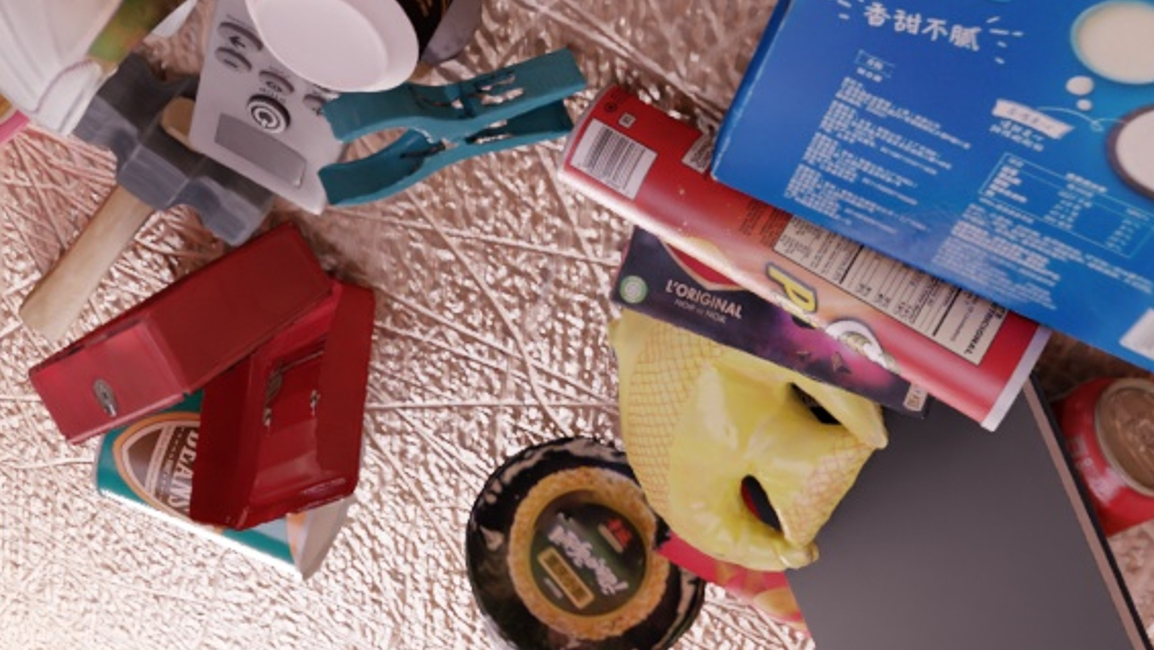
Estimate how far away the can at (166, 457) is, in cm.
118.8
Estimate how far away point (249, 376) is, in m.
0.98
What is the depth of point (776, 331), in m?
0.84
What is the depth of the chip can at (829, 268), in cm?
81.1
